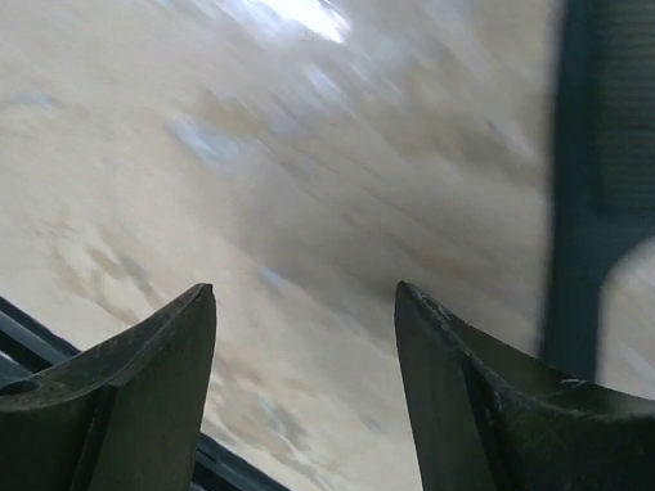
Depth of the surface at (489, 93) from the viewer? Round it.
Maybe 5in.
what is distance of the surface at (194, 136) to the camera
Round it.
I'd estimate 6in.
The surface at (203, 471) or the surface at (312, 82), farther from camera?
The surface at (203, 471) is the farther one.
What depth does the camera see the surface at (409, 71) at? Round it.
I'd say 5in.
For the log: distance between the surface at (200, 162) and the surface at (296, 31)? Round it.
Approximately 2in.
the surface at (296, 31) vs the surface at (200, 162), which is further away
The surface at (200, 162), by depth.
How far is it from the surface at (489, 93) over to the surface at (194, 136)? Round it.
3in
